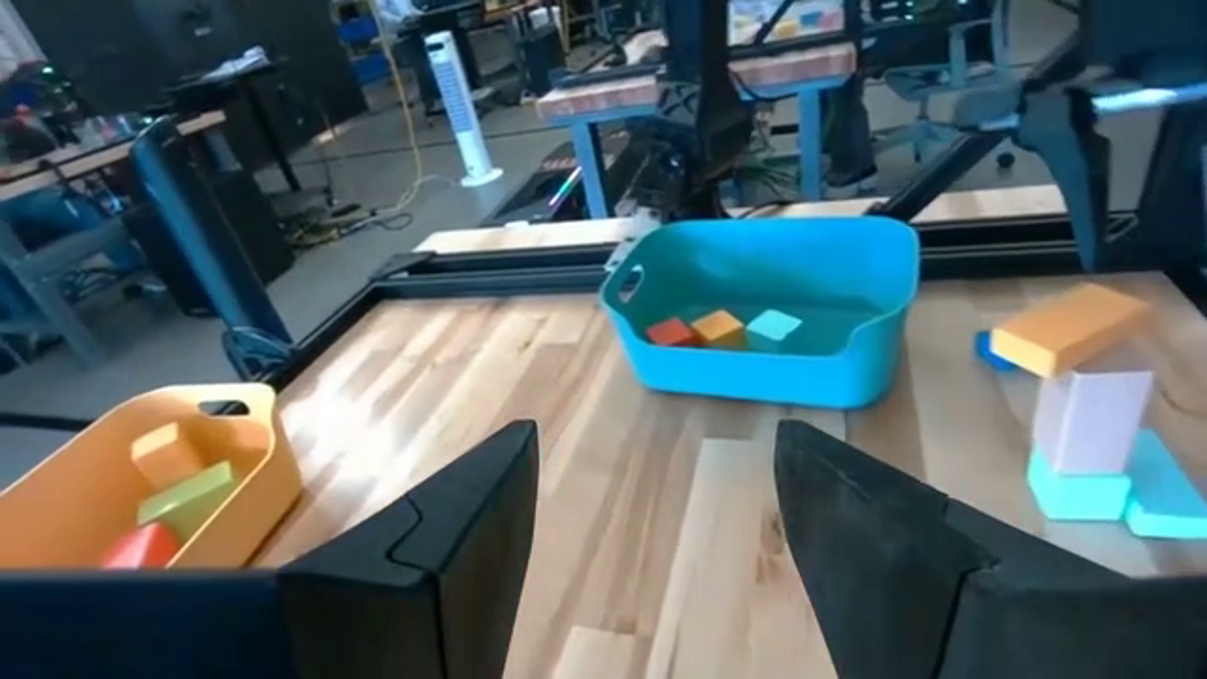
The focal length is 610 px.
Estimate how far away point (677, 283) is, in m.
0.528
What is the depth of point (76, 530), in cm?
40.6
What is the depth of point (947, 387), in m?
0.402
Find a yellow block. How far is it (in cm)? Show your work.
Location: (1079, 321)
Edges: (1009, 359), (1132, 297)
Size in pixels = √((1132 - 1009)² + (359 - 297)²) = 138 px
Real size ≈ 6.2 cm
Distance from the camera = focal length · real size / size in pixels = 610 · 6.2 / 138 = 27.4 cm
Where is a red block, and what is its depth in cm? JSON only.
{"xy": [144, 547], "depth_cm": 37.9}
